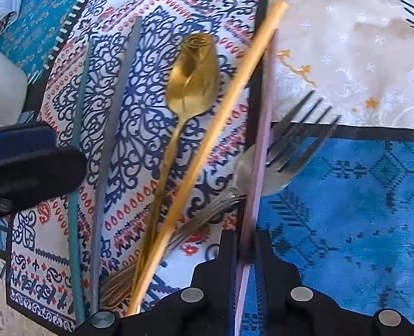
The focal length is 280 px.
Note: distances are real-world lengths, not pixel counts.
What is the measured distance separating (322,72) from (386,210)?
0.080 metres

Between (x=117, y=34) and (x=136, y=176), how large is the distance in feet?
0.384

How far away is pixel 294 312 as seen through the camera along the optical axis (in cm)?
6.9

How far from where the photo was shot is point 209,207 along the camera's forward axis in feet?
0.440

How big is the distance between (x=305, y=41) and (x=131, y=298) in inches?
6.62

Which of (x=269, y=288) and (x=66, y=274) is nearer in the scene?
(x=269, y=288)

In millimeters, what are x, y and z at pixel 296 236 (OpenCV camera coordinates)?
(40, 31, 121)

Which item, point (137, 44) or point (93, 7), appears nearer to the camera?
point (137, 44)

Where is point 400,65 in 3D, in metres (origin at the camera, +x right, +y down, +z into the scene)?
(0.108, -0.060, 0.125)

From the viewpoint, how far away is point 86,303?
0.142m

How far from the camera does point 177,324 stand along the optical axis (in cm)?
6.6

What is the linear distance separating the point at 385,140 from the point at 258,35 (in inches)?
3.49

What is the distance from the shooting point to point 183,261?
0.437ft

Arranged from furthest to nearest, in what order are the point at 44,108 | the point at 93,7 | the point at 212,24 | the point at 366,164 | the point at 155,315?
the point at 93,7 > the point at 44,108 > the point at 212,24 > the point at 366,164 > the point at 155,315

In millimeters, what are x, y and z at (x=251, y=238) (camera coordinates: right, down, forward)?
(19, 31, 122)

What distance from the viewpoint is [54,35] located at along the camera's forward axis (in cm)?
22.3

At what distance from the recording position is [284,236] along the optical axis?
4.83 inches

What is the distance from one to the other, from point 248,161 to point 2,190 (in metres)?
0.107

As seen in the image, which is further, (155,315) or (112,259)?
(112,259)

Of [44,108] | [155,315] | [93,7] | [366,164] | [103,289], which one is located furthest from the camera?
[93,7]

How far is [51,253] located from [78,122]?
87 millimetres

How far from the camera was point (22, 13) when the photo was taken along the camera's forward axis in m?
0.274

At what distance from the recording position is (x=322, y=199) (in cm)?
12.2
